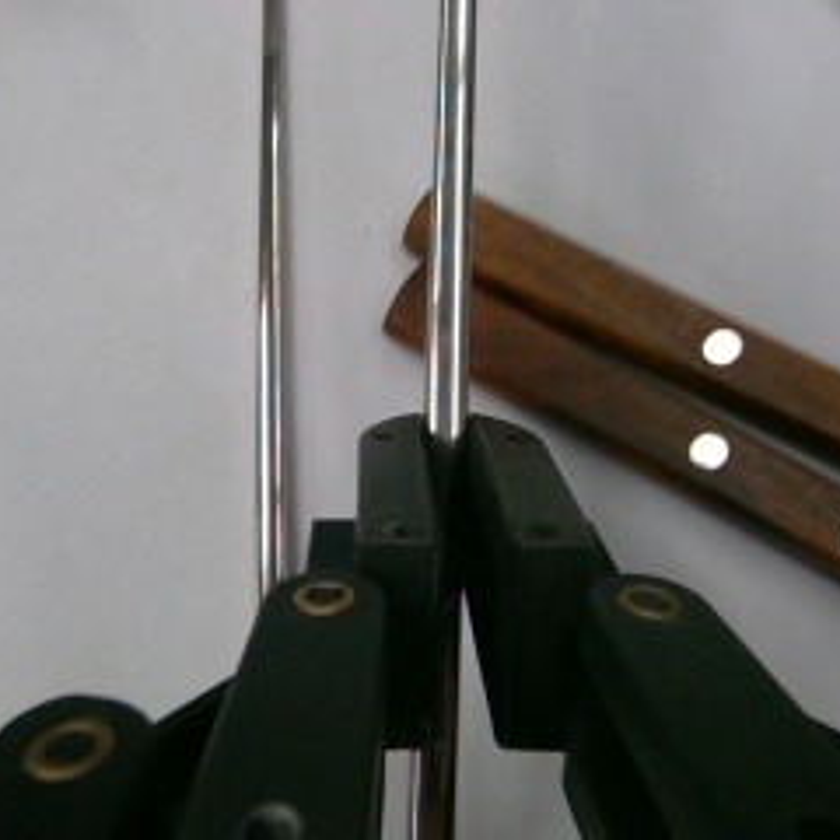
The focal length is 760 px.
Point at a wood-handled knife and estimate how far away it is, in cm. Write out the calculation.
Pixel: (607, 306)
Endpoints: (778, 428), (812, 359)
Size in the image = sqrt((812 - 778)^2 + (428 - 359)^2) = 77 px
Physical size ≈ 1.3 cm
Distance = focal length * physical size / size in the image = 760 * 1.3 / 77 = 12.8 cm
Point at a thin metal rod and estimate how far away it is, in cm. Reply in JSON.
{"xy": [271, 110], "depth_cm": 16.7}
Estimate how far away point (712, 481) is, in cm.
12.6
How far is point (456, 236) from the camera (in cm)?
9.9
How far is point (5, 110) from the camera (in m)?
0.178
